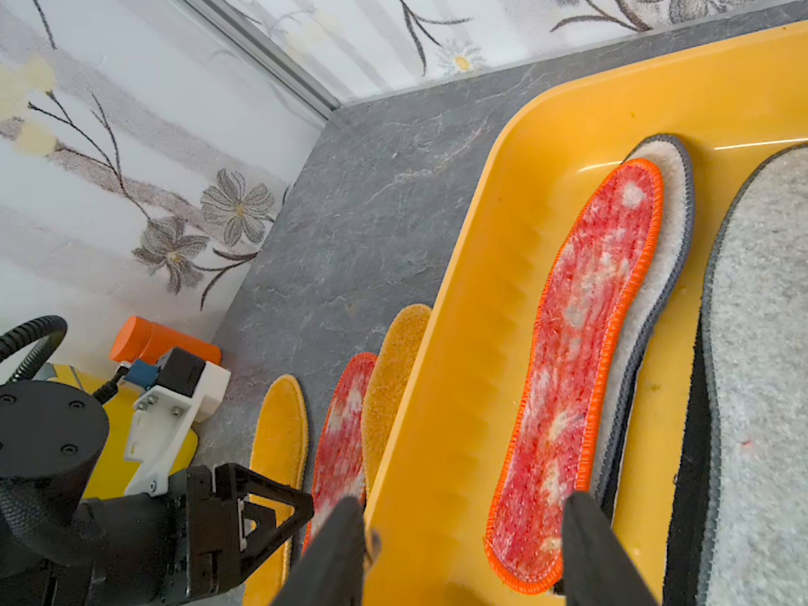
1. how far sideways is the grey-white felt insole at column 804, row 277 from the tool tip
0.169 m right
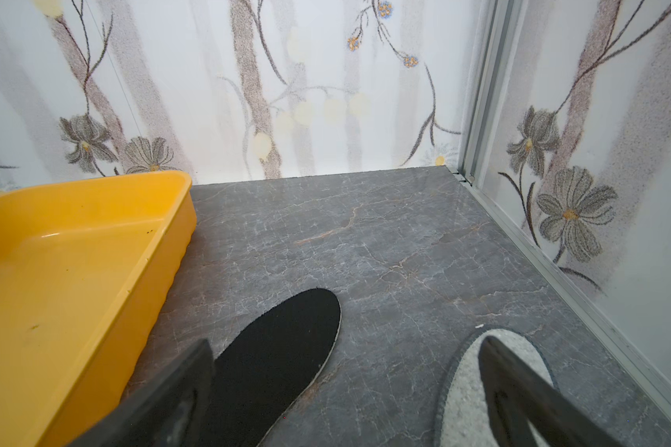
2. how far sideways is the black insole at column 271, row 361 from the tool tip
0.058 m left
